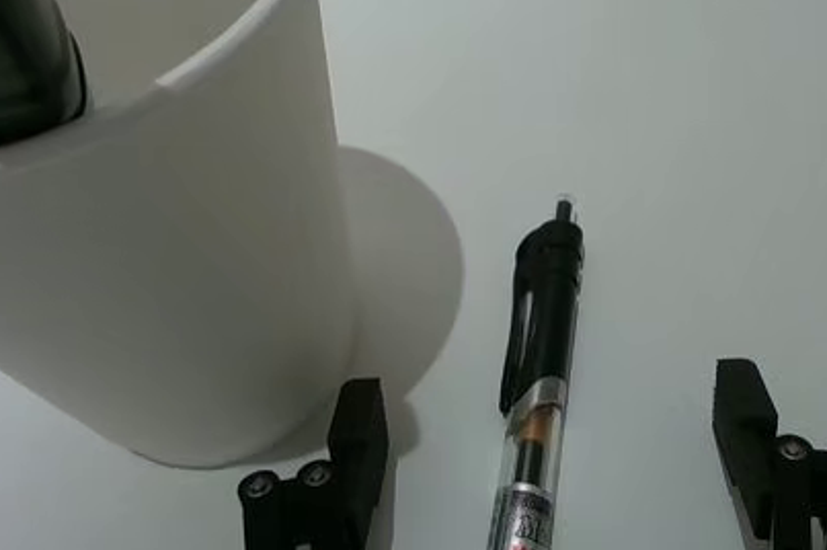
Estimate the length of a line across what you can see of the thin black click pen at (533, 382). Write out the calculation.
True span ~ 1.5 cm
Edge pixels: (501, 378), (566, 386)
Apparent span = sqrt((566 - 501)**2 + (386 - 378)**2) = 65 px
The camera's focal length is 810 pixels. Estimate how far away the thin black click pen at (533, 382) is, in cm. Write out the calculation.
Distance from the camera = focal length * true span / apparent span = 810 * 1.5 / 65 = 18.7 cm
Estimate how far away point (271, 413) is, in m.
0.164
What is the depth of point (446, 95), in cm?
24.7
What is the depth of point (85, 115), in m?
0.084
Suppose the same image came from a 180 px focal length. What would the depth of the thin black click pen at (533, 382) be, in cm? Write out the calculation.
Distance from the camera = focal length * true span / apparent span = 180 * 1.5 / 65 = 4.2 cm
